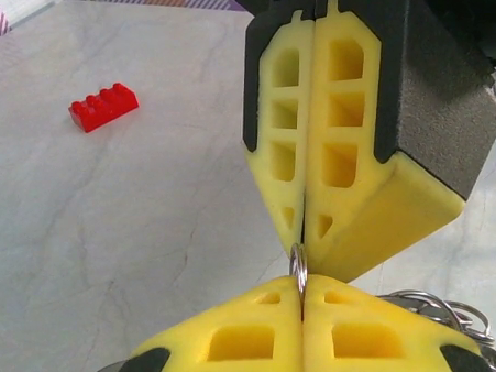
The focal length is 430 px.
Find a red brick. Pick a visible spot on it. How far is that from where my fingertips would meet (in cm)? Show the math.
Where the fingertips would meet: pixel (303, 301), depth ≈ 9.3 cm
Red brick: pixel (103, 106), depth ≈ 46.1 cm
Ahead = object depth - fingertip depth = 46.1 - 9.3 = 36.8 cm
Right of the fingertips ≈ -21.0 cm
Down from the fingertips ≈ -6.9 cm
Straight-line distance = √(ahead² + right² + down²) = √(36.8² + (-21.0)² + (-6.9)²) = 42.9 cm
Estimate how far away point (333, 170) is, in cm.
10.1
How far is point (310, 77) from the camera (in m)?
0.104
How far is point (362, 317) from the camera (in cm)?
7.2
